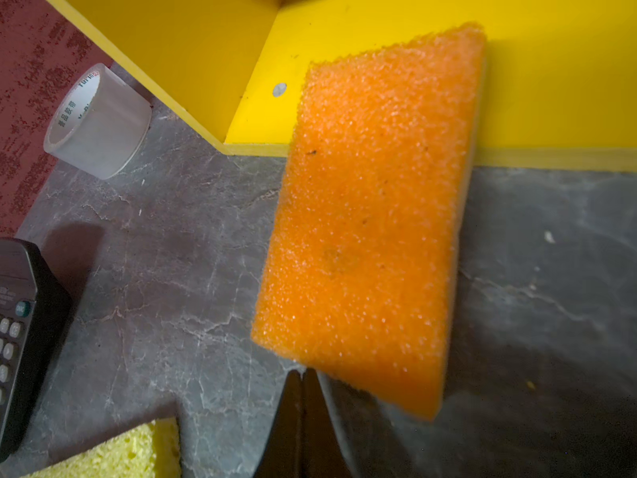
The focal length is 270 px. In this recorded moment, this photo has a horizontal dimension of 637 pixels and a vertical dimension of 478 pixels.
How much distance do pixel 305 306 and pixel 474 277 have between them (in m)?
0.061

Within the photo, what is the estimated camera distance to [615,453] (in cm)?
7.7

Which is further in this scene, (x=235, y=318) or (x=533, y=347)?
(x=235, y=318)

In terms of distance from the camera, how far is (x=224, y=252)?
0.507 feet

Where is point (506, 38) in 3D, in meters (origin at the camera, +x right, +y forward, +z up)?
(0.074, 0.112, 0.075)

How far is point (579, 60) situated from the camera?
0.099m

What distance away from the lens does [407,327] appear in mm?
81

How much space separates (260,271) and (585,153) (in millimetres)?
132

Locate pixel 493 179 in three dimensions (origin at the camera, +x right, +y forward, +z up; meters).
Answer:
(0.067, 0.109, 0.022)

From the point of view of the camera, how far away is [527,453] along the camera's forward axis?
83 mm

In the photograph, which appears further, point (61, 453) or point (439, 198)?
point (61, 453)

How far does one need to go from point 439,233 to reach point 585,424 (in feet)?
0.199

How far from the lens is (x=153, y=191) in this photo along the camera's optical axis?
0.207 m

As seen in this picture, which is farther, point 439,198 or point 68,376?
point 68,376

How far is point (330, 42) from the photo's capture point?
0.154 metres

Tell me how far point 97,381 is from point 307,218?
0.178 metres

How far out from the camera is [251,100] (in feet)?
0.561

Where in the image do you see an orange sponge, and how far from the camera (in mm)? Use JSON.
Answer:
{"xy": [367, 223], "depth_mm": 93}

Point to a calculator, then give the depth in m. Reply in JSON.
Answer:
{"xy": [2, 343], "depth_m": 0.185}
